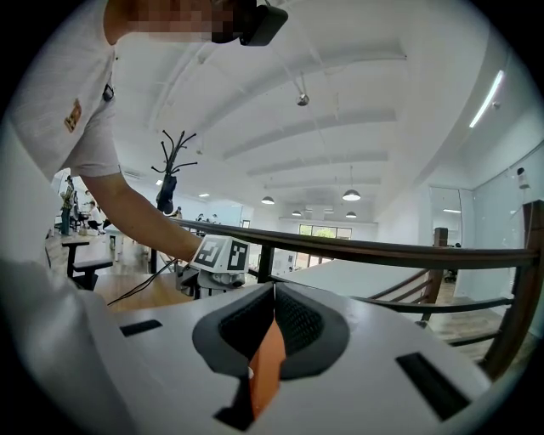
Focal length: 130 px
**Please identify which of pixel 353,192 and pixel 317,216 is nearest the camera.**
Pixel 353,192

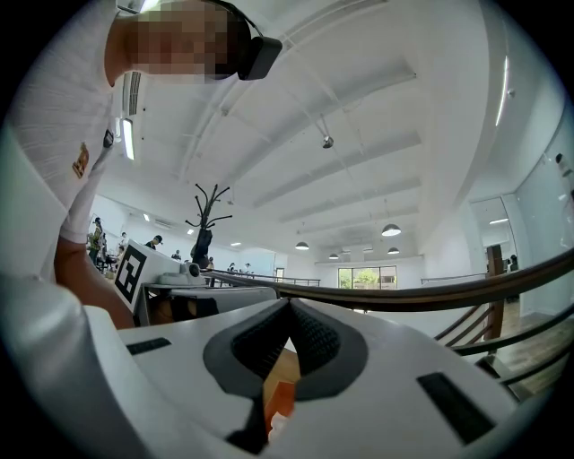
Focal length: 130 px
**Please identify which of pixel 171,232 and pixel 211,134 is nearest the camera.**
Pixel 211,134

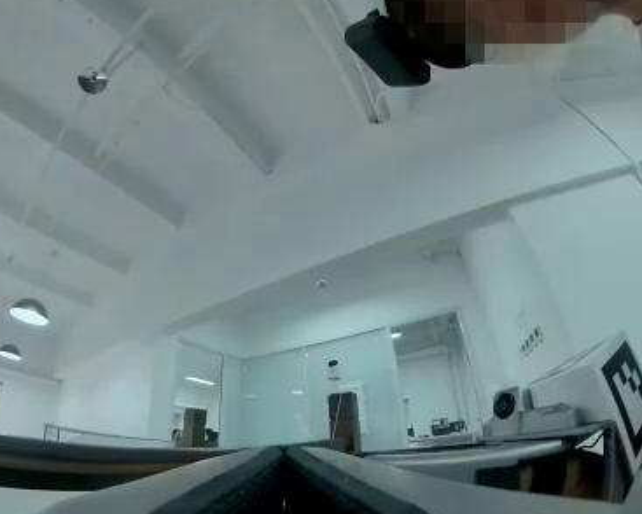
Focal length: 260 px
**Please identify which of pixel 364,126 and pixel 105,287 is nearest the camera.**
Pixel 364,126

